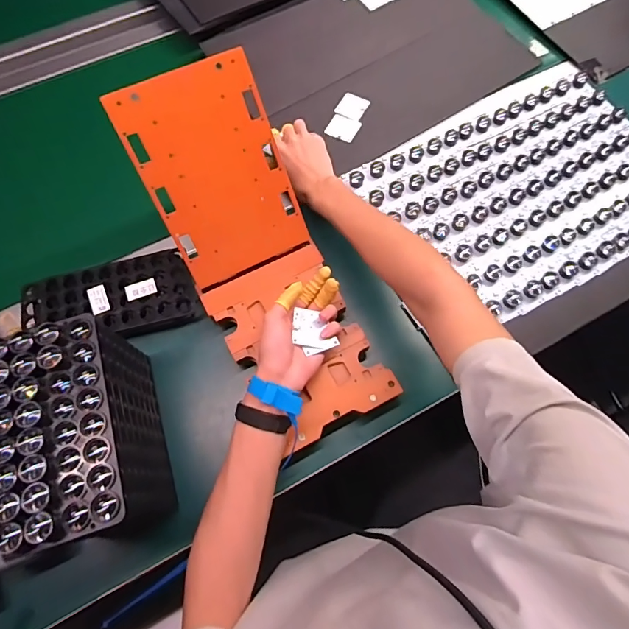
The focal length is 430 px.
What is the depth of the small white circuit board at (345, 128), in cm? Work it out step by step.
Edges: (328, 123), (356, 134)
Physical size: about 5.0 cm
Size in pixels = sqrt((356 - 328)^2 + (134 - 123)^2) = 30 px
Distance from the camera = focal length * physical size / size in pixels = 430 * 5.0 / 30 = 71.7 cm
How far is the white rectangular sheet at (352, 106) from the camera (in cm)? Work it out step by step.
Edges: (339, 101), (365, 111)
Physical size: about 4.7 cm
Size in pixels = sqrt((365 - 339)^2 + (111 - 101)^2) = 28 px
Distance from the camera = focal length * physical size / size in pixels = 430 * 4.7 / 28 = 72.2 cm
